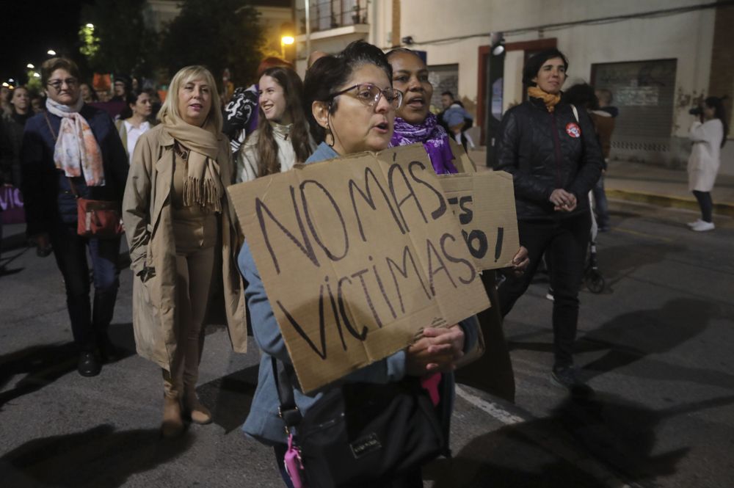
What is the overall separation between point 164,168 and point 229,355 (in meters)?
1.90

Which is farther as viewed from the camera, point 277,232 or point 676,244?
point 676,244

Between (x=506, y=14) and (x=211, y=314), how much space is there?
59.8 feet

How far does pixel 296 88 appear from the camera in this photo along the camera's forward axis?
161 inches

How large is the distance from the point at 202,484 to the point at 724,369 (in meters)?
3.47

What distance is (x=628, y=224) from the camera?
9523 millimetres

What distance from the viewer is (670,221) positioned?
32.1 feet

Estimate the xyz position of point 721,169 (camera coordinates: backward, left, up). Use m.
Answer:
(-14.20, -7.99, 1.69)

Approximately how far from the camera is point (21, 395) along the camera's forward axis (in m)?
4.14

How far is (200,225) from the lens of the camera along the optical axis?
3453 millimetres

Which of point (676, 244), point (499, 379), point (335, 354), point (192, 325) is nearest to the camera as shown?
point (335, 354)

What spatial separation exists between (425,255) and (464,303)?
0.17 metres

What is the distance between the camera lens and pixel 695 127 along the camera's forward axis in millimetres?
9328

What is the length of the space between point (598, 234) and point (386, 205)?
771 cm

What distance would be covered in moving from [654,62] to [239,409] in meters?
15.4

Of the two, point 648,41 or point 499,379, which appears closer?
point 499,379

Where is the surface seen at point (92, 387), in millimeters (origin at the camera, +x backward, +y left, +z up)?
(-4219, 1840, -963)

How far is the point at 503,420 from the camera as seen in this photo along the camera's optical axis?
3.62m

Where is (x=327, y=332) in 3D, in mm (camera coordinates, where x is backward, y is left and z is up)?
(-1473, 92, -207)

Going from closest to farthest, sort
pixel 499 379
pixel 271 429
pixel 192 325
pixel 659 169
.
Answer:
pixel 271 429 → pixel 499 379 → pixel 192 325 → pixel 659 169

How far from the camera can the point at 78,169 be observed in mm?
4105

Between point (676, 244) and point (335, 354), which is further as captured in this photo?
point (676, 244)

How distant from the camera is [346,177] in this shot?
1.61 meters
